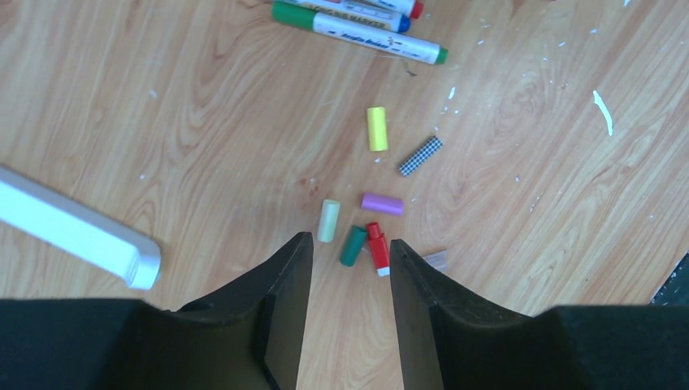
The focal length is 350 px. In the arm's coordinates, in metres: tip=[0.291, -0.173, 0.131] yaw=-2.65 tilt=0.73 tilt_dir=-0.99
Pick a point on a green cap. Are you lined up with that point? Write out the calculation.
Green cap: pixel (357, 233)
Where the gripper would land if it went straight down: (362, 202)
Error right in the image ≈ -0.002 m
Error up in the image ≈ -0.024 m
Image right, in the arm's axes = (cos(yaw), sin(yaw)) = (cos(-2.65), sin(-2.65)) = (-0.882, -0.472)
Image up, in the arm's axes = (-sin(yaw), cos(yaw)) = (0.472, -0.882)
Move = error right * image right + error up * image up = -0.002 * (-0.882, -0.472) + (-0.024) * (0.472, -0.882) = (-0.010, 0.022) m
New position = tip + move = (0.291, -0.173) + (-0.010, 0.022) = (0.281, -0.151) m
Length of the move = sqrt((-0.010)^2 + 0.022^2) = 0.024 m
Lined up (within 0.02 m)? 0.024 >= 0.02, so no
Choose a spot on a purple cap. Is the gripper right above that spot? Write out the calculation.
Purple cap: pixel (379, 203)
Where the gripper would land if it went straight down: (362, 202)
Error right in the image ≈ 0.012 m
Error up in the image ≈ -0.001 m
Image right, in the arm's axes = (cos(yaw), sin(yaw)) = (cos(-2.65), sin(-2.65)) = (-0.882, -0.472)
Image up, in the arm's axes = (-sin(yaw), cos(yaw)) = (0.472, -0.882)
Move = error right * image right + error up * image up = 0.012 * (-0.882, -0.472) + (-0.001) * (0.472, -0.882) = (-0.011, -0.005) m
New position = tip + move = (0.291, -0.173) + (-0.011, -0.005) = (0.280, -0.178) m
Length of the move = sqrt((-0.011)^2 + (-0.005)^2) = 0.012 m
Lined up (within 0.02 m)? 0.012 < 0.02, so yes
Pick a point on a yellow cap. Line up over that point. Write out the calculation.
Yellow cap: pixel (376, 111)
Where the gripper would land if it went straight down: (362, 202)
Error right in the image ≈ 0.009 m
Error up in the image ≈ 0.065 m
Image right, in the arm's axes = (cos(yaw), sin(yaw)) = (cos(-2.65), sin(-2.65)) = (-0.882, -0.472)
Image up, in the arm's axes = (-sin(yaw), cos(yaw)) = (0.472, -0.882)
Move = error right * image right + error up * image up = 0.009 * (-0.882, -0.472) + 0.065 * (0.472, -0.882) = (0.023, -0.062) m
New position = tip + move = (0.291, -0.173) + (0.023, -0.062) = (0.314, -0.235) m
Length of the move = sqrt(0.023^2 + (-0.062)^2) = 0.066 m
Already lined up (within 0.02 m)? 0.066 >= 0.02, so no
